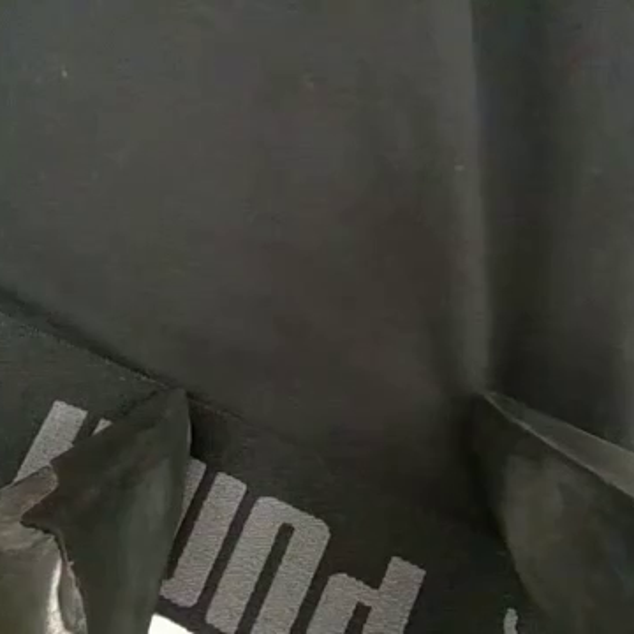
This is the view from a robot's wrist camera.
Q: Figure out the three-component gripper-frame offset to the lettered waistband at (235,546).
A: 0.7 in left, 0.8 in down and 0.5 in back
